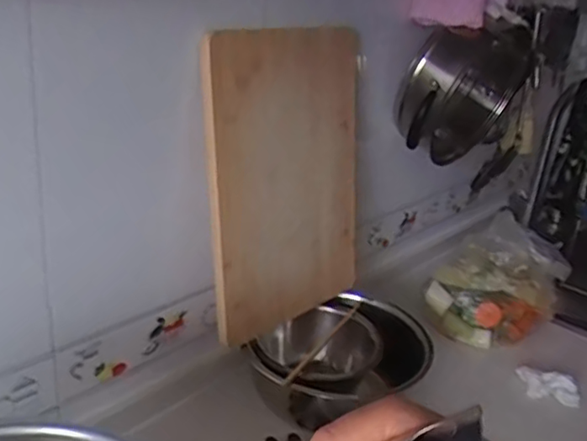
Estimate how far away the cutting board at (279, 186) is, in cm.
84.7
